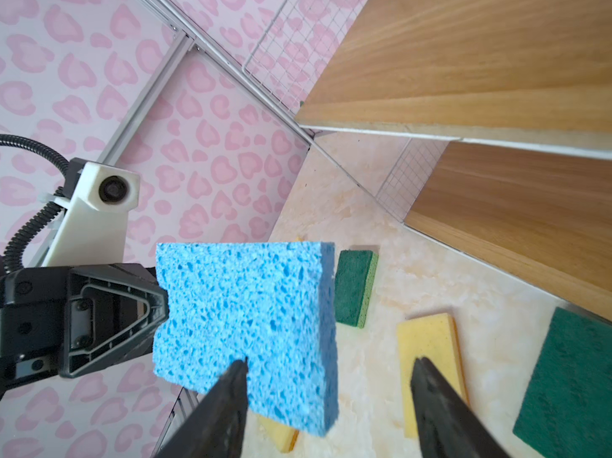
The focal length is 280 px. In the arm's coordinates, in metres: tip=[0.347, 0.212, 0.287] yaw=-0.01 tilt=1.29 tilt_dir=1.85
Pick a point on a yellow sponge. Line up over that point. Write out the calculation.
Yellow sponge: pixel (427, 335)
Where the gripper would land: (540, 430)
Offset right in the picture: about -0.080 m
Offset up in the picture: about 0.092 m
Picture right, in the arm's axes = (cos(yaw), sin(yaw)) = (cos(-0.01), sin(-0.01)) = (1.000, -0.010)
Picture up, in the arm's axes = (-sin(yaw), cos(yaw)) = (0.010, 1.000)
Move = offset right * picture right + offset up * picture up = -0.080 * (1.000, -0.010) + 0.092 * (0.010, 1.000) = (-0.079, 0.093) m
Target = tip + move = (0.347, 0.212) + (-0.079, 0.093) = (0.268, 0.305) m
Length of the move = sqrt((-0.079)^2 + 0.093^2) = 0.122 m
Already lined up (within 0.02 m)? 0.122 >= 0.02, so no
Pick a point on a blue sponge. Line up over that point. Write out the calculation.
Blue sponge: pixel (250, 295)
Where the gripper would land: (540, 430)
Offset right in the picture: about -0.046 m
Offset up in the picture: about 0.041 m
Picture right, in the arm's axes = (cos(yaw), sin(yaw)) = (cos(-0.01), sin(-0.01)) = (1.000, -0.010)
Picture up, in the arm's axes = (-sin(yaw), cos(yaw)) = (0.010, 1.000)
Move = offset right * picture right + offset up * picture up = -0.046 * (1.000, -0.010) + 0.041 * (0.010, 1.000) = (-0.046, 0.041) m
Target = tip + move = (0.347, 0.212) + (-0.046, 0.041) = (0.301, 0.253) m
Length of the move = sqrt((-0.046)^2 + 0.041^2) = 0.062 m
Already lined up (within 0.02 m)? 0.062 >= 0.02, so no
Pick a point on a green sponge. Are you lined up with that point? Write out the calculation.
Green sponge: pixel (356, 261)
Where the gripper would land: (540, 430)
Offset right in the picture: about -0.172 m
Offset up in the picture: about 0.225 m
Picture right, in the arm's axes = (cos(yaw), sin(yaw)) = (cos(-0.01), sin(-0.01)) = (1.000, -0.010)
Picture up, in the arm's axes = (-sin(yaw), cos(yaw)) = (0.010, 1.000)
Move = offset right * picture right + offset up * picture up = -0.172 * (1.000, -0.010) + 0.225 * (0.010, 1.000) = (-0.170, 0.227) m
Target = tip + move = (0.347, 0.212) + (-0.170, 0.227) = (0.177, 0.439) m
Length of the move = sqrt((-0.170)^2 + 0.227^2) = 0.284 m
Lined up (within 0.02 m)? 0.284 >= 0.02, so no
